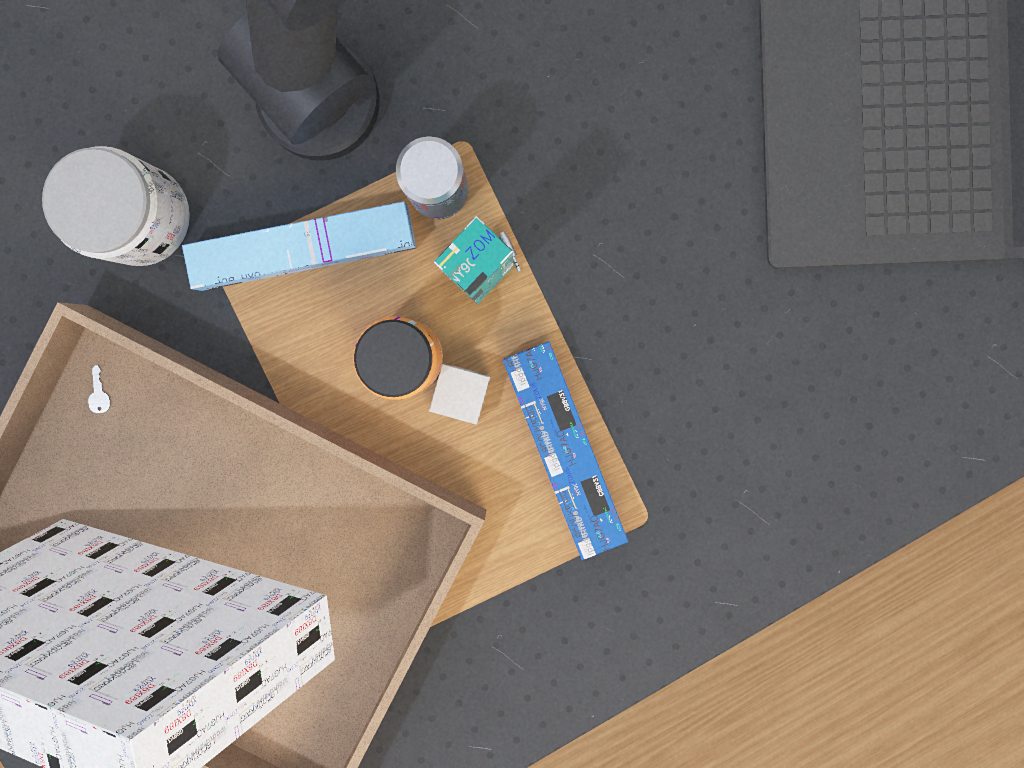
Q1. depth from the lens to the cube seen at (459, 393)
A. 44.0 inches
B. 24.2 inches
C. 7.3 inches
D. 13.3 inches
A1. A

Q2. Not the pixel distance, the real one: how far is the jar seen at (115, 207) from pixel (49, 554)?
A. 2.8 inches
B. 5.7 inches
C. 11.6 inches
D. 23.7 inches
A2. C

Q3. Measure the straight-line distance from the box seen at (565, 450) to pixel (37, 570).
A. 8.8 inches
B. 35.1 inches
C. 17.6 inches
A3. C

